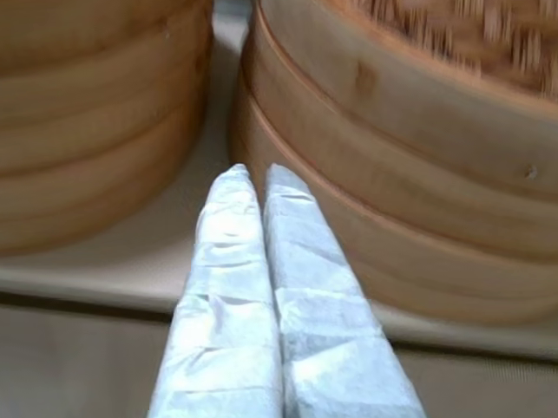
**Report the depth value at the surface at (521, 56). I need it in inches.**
10.5 in

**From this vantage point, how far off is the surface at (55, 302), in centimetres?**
31.1 cm

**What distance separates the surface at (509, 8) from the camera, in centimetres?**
28.9 cm

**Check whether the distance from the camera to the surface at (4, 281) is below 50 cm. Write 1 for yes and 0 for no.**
1

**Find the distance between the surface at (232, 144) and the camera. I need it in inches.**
14.1 in

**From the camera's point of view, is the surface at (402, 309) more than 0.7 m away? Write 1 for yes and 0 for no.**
0

